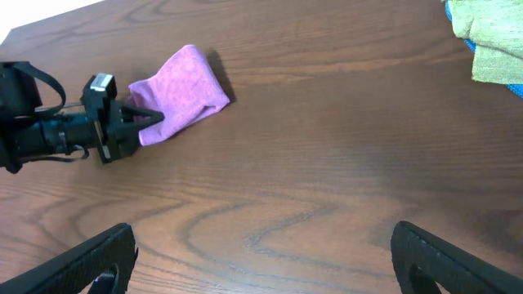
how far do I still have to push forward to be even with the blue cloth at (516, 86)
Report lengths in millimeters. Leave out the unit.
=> 210
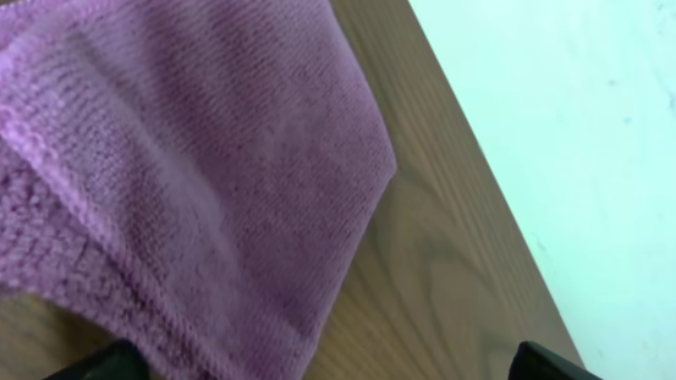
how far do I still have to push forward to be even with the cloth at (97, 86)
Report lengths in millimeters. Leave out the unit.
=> 14
